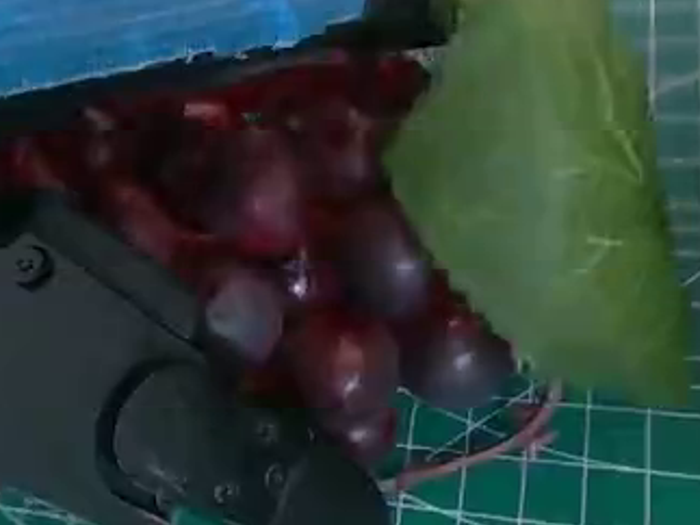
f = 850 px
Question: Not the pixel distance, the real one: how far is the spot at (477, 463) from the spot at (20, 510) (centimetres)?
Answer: 8.1 cm

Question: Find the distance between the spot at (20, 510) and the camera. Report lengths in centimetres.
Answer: It's about 15.4 cm away.

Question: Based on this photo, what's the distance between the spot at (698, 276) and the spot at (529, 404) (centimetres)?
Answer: Around 3.8 cm, point to point.

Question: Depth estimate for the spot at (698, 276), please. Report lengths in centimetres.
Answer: Depth: 14.7 cm.

